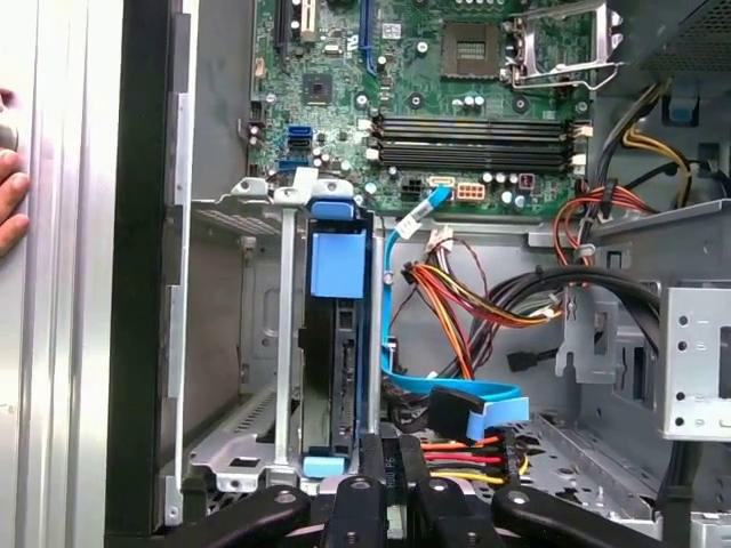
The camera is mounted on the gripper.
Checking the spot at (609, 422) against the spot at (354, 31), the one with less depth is the spot at (609, 422).
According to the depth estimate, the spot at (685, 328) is 18 centimetres from the camera.
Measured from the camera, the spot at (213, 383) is 27 centimetres away.
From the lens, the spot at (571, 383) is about 34 centimetres away.
